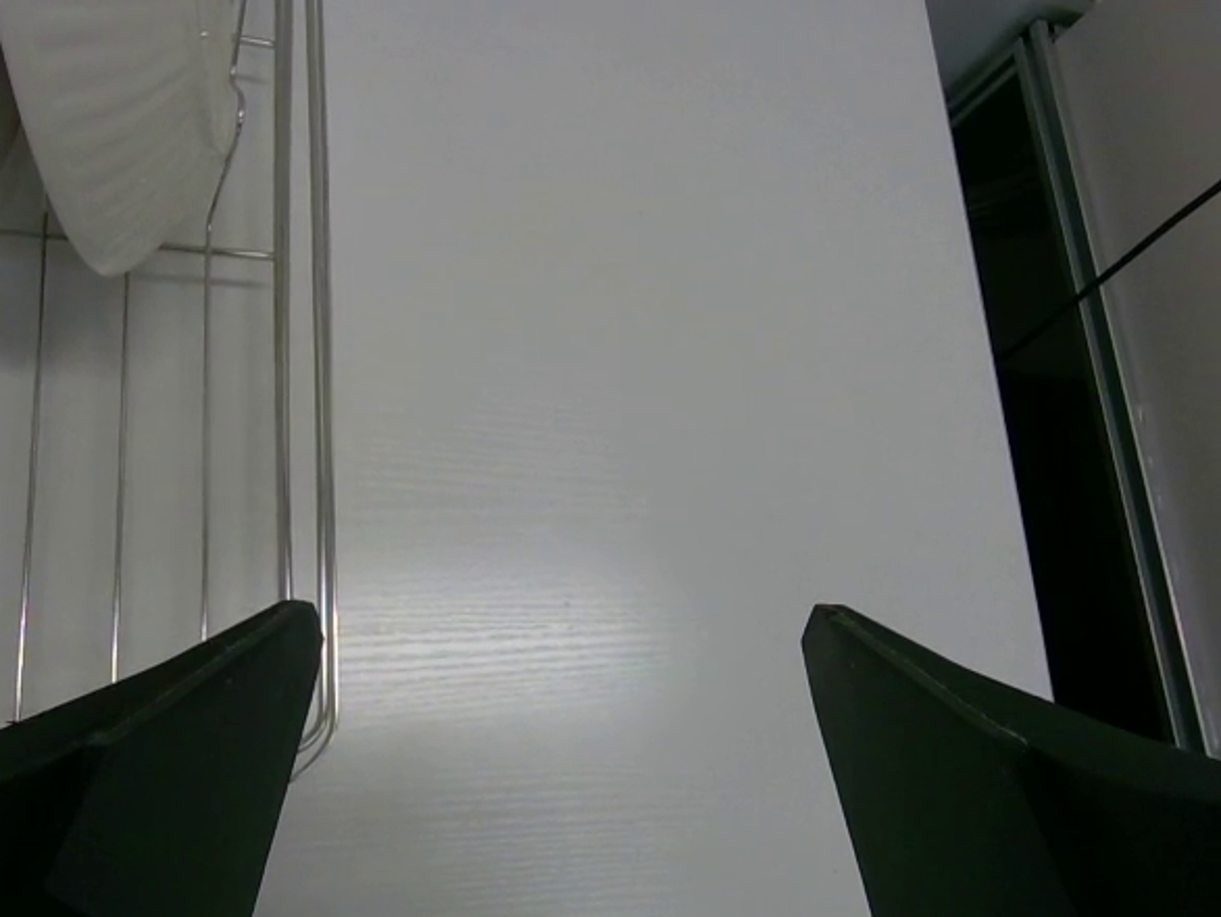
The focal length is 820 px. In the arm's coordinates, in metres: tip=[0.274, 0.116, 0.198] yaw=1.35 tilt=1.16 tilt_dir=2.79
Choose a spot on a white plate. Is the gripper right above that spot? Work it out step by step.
White plate: at (121, 78)
Going straight down, the gripper lands at: (416, 696)
Offset right in the picture ≈ -0.103 m
Offset up in the picture ≈ 0.153 m
Picture right, in the arm's axes = (cos(yaw), sin(yaw)) = (cos(1.35), sin(1.35)) = (0.219, 0.976)
Picture up, in the arm's axes = (-sin(yaw), cos(yaw)) = (-0.976, 0.219)
Move = offset right * picture right + offset up * picture up = -0.103 * (0.219, 0.976) + 0.153 * (-0.976, 0.219) = (-0.172, -0.067) m
Target = tip + move = (0.274, 0.116) + (-0.172, -0.067) = (0.102, 0.049) m
Distance to move = sqrt((-0.172)^2 + (-0.067)^2) = 0.185 m
Lined up (within 0.02 m)? 0.185 >= 0.02, so no
